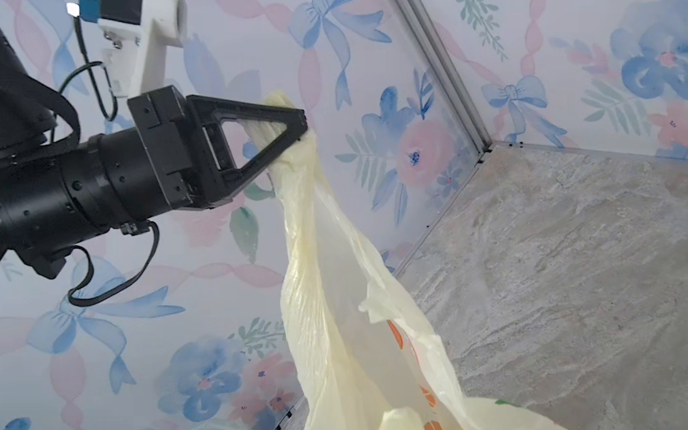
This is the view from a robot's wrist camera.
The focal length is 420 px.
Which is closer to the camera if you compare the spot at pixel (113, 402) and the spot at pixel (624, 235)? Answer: spot at pixel (624, 235)
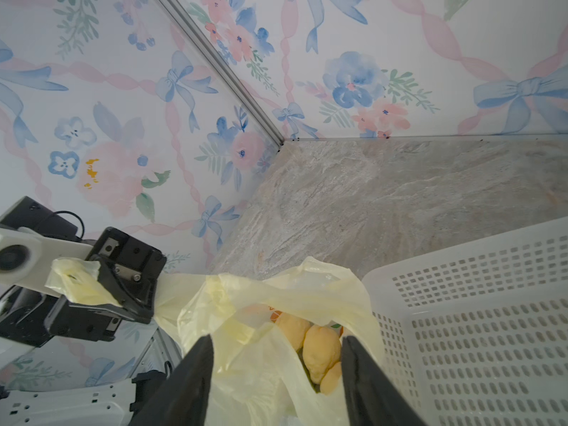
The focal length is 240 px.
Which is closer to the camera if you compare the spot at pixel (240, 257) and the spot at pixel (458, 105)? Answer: spot at pixel (458, 105)
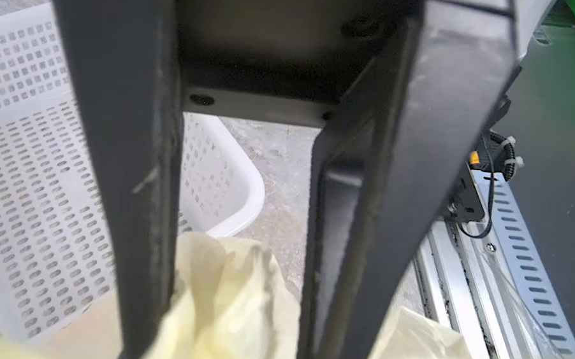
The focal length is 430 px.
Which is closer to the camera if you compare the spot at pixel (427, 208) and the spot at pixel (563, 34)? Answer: spot at pixel (427, 208)
